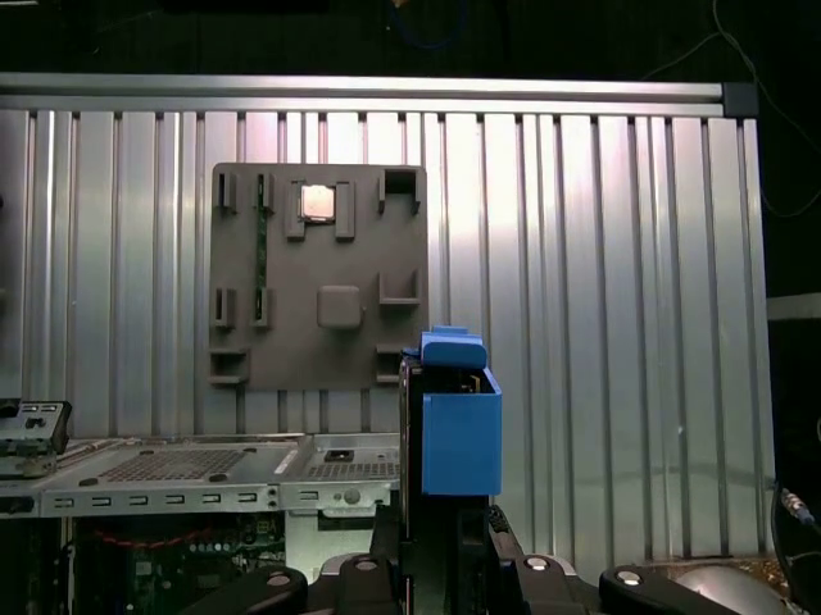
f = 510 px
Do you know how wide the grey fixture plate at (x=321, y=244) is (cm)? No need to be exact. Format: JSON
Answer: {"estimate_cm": 20}
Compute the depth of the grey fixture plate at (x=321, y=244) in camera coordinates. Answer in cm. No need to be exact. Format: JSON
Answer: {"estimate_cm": 49}
